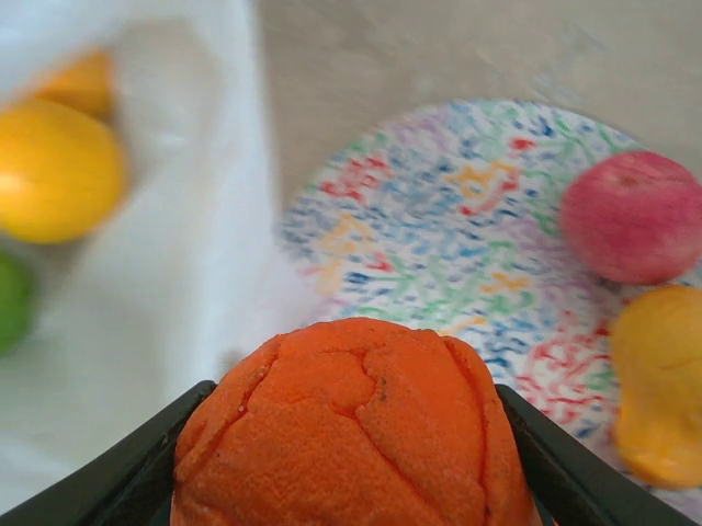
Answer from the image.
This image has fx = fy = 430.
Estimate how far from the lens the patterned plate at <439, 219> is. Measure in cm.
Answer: 24 centimeters
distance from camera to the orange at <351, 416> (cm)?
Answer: 7 centimeters
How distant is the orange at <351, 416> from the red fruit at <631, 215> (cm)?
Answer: 17 centimeters
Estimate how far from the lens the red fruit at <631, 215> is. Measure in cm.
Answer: 18 centimeters
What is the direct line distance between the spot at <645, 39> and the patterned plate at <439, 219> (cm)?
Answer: 17 centimeters
